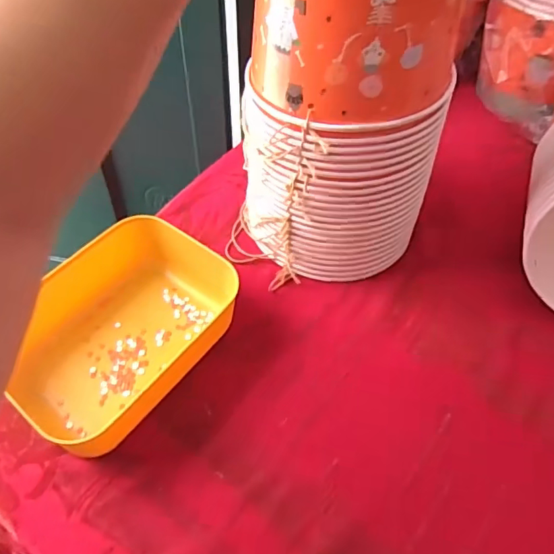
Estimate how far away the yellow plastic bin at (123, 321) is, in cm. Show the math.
Opposite edges: (198, 240), (27, 421)
Real size ≈ 20.9 cm
Size in the image = √((198 - 27)² + (421 - 240)²) = 249 px
Focal length ≈ 500 px
Distance = focal length × real size / size in the image = 500 × 20.9 / 249 = 42.0 cm
